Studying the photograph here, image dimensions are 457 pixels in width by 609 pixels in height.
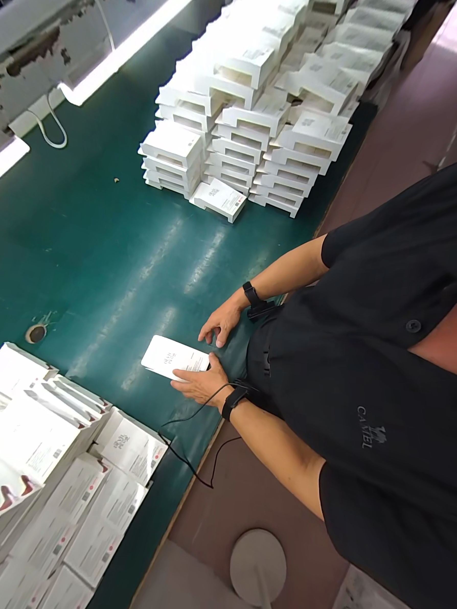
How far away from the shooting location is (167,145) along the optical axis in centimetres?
67.0

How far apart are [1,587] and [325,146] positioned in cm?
120.3

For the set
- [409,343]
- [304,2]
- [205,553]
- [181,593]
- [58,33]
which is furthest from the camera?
[205,553]

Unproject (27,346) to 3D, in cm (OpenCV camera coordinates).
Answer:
(-60.1, 12.5, 59.6)

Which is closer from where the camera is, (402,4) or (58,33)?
(58,33)

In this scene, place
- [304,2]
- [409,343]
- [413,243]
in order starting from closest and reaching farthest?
[409,343] → [413,243] → [304,2]

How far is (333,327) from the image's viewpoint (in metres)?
0.257

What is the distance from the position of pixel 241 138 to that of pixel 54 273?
729 millimetres

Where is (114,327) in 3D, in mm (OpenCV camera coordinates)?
(-353, 72, 616)

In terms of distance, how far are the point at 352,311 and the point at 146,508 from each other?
85.1cm

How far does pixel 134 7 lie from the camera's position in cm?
28.0

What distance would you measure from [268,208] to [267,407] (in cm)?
66.0

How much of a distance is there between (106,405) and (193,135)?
82.3 centimetres

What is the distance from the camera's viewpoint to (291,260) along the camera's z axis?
435 mm

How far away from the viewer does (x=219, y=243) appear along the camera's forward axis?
2.293ft

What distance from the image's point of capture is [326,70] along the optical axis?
1.703 feet

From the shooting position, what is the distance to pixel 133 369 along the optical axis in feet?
1.912

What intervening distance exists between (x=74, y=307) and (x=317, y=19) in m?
1.207

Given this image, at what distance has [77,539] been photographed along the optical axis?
43.8cm

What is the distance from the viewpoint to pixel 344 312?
0.249 meters

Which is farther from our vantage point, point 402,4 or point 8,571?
point 402,4

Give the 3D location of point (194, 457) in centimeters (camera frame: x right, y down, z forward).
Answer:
(-9.0, 40.6, 52.7)

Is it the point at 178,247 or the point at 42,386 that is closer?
the point at 42,386
